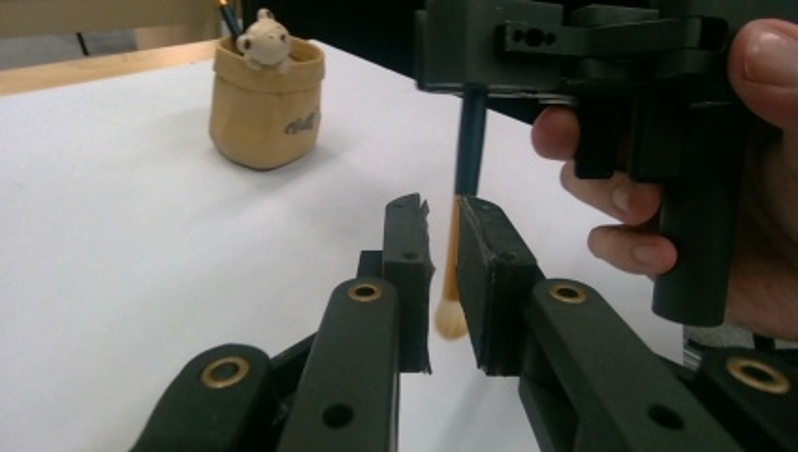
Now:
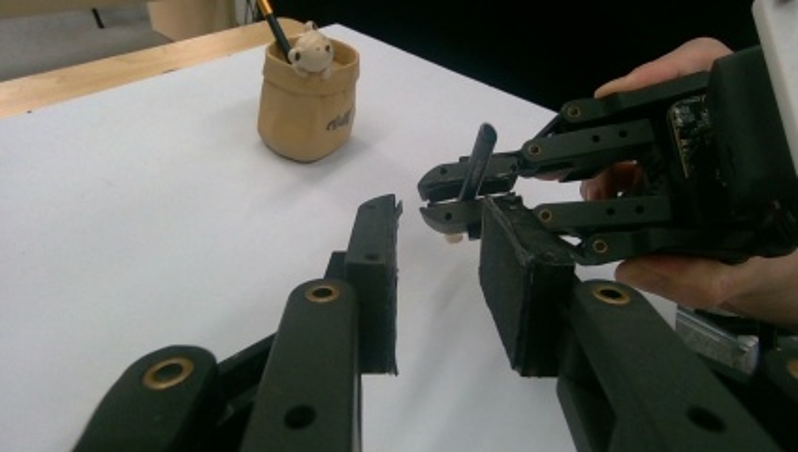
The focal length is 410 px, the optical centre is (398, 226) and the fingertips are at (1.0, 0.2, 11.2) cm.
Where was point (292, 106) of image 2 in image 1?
[245, 105]
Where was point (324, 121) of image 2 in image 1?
[283, 123]
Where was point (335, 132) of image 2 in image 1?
[297, 137]
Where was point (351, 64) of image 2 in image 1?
[313, 62]
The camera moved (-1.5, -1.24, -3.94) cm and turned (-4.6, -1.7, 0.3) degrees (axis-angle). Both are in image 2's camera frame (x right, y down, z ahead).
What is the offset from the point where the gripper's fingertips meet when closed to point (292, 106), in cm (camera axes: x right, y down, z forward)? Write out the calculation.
Match in image 1: (245, 105)
Lens distortion: small
With the camera's turn undone = (245, 105) rotated by (4.6, 1.7, -0.3) degrees = (254, 71)
Parallax in x = 254 - 292 = -38 px
Pixels from centre = 254 - 398 = -144 px
Depth = (focal length * move right - pixels from centre * move ahead) / parallax = (410 * (-1.5) - (-144) * (-3.94)) / (-38) = (-615 - 567.36) / (-38) = -1182.36 / (-38) = 31.1 cm
Right of the camera = (x - centre x) * depth / focal length = (292 - 398) * 31.1 / 410 = -8.0 cm
Down from the camera = (y - centre y) * depth / focal length = (106 - 226) * 31.1 / 410 = -9.1 cm
From the fingertips = (right, down, depth) - fingertips = (-8.0, -9.1, 31.1) - (1.0, 0.2, 11.2) = (-9.0, -9.3, 19.9) cm
Between the fingers? no
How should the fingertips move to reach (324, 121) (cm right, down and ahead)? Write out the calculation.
Match in image 1: (283, 123)
Lens distortion: small
With the camera's turn undone = (283, 123) rotated by (4.6, 1.7, -0.3) degrees = (293, 89)
Parallax in y = 89 - 121 = -32 px
Pixels from centre = 89 - 226 = -137 px
Depth = (focal length * move down - pixels from centre * move ahead) / parallax = (410 * (-1.24) - (-137) * (-3.94)) / (-32) = (-508.4 - 539.78) / (-32) = -1048.18 / (-32) = 32.8 cm
Right of the camera = (x - centre x) * depth / focal length = (324 - 398) * 32.8 / 410 = -5.9 cm
Down from the camera = (y - centre y) * depth / focal length = (121 - 226) * 32.8 / 410 = -8.4 cm
From the fingertips = (right, down, depth) - fingertips = (-5.9, -8.4, 32.8) - (1.0, 0.2, 11.2) = (-6.9, -8.6, 21.6) cm
Between the fingers? no
